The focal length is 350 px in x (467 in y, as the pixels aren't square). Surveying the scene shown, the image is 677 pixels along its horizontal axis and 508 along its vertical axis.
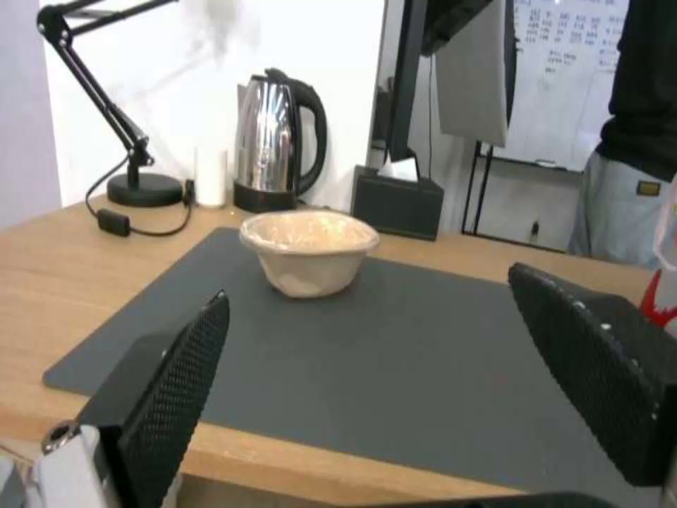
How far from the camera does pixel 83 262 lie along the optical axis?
45.8cm

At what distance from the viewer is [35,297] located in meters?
0.37

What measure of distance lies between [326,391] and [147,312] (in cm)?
21.2

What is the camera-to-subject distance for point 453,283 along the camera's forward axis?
60.0 centimetres

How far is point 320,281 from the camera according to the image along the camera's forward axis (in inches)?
17.66

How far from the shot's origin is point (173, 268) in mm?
475

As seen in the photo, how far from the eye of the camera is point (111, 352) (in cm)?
31.3

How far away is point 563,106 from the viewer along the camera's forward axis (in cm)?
253.6

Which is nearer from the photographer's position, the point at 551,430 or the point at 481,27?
the point at 551,430

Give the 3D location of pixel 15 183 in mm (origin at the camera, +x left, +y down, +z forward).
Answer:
(791, -137, 837)

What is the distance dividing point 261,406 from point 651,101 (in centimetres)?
127.4

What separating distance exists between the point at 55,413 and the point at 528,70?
3.01 metres

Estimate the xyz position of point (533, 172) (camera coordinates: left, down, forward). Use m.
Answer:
(-1.611, -0.527, 2.814)

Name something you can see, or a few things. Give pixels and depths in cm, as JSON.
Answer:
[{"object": "beige bowl", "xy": [309, 250], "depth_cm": 41.1}]

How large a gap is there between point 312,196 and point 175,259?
1.496 feet

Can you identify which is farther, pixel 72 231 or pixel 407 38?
pixel 407 38

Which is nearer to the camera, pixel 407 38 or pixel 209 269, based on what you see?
pixel 209 269

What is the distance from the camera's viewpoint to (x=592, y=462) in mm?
302
